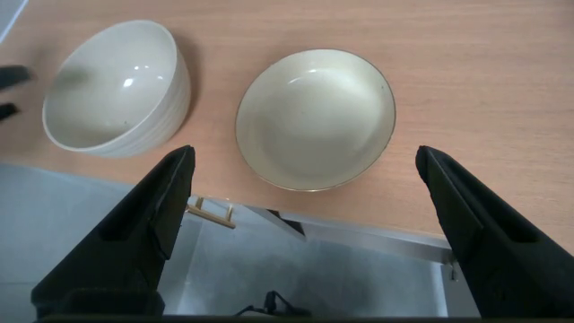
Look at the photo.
How far is the deep bowl at [113, 85] to the shallow bowl at [313, 117] (cm)? Tell me briefly.
Around 25 cm.
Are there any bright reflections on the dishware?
Yes, the deep bowl on the left has a bright highlight inside it.
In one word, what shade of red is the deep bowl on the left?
White
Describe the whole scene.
A round, shallow dish sits on a wooden surface, with a deep bowl to its left. Two dark gripper fingers reach in from the lower left and lower right. Below the edge of the surface there is a pale grey area and a small wood- or brass-coloured handle.
How far is the deep bowl at [113, 85] from where the picture was taken (cm)? Tell me briefly.
36 cm.
